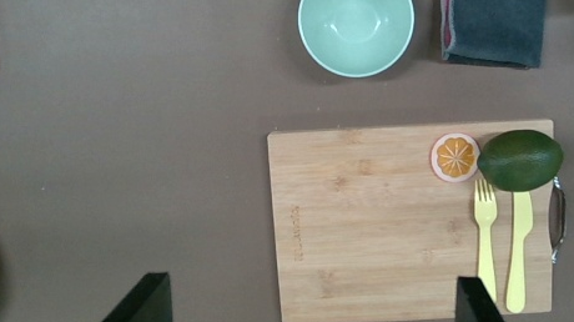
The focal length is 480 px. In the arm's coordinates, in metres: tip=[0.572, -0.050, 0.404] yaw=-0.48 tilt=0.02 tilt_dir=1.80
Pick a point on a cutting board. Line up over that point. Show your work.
Cutting board: pixel (372, 230)
Where the gripper would land: (341, 128)
Offset right in the picture ≈ 0.034 m
Offset up in the picture ≈ -0.122 m
Picture right, in the arm's axes = (cos(yaw), sin(yaw)) = (cos(-0.48), sin(-0.48)) = (0.887, -0.462)
Picture up, in the arm's axes = (-sin(yaw), cos(yaw)) = (0.462, 0.887)
Move = offset right × picture right + offset up × picture up = 0.034 × (0.887, -0.462) + (-0.122) × (0.462, 0.887) = (-0.026, -0.124) m
New position = tip + move = (0.572, -0.050) + (-0.026, -0.124) = (0.546, -0.174) m
Distance to move = √((-0.026)² + (-0.124)²) = 0.127 m
Lined up to begin with (within 0.02 m)? 0.127 ≥ 0.02, so no
